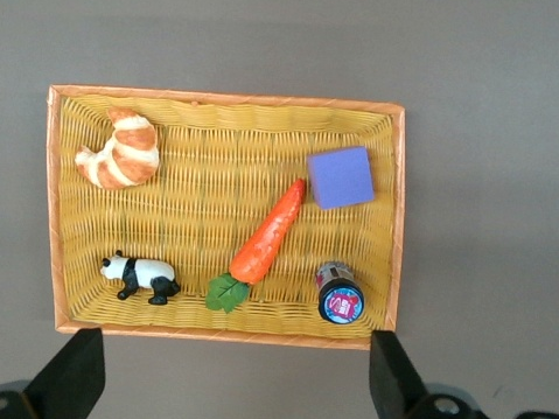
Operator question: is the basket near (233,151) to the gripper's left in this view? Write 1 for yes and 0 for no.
1
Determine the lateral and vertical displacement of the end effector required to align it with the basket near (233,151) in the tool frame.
2.9 cm to the left, then 7.0 cm up
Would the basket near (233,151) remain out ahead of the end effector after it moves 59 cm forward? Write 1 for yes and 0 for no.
0
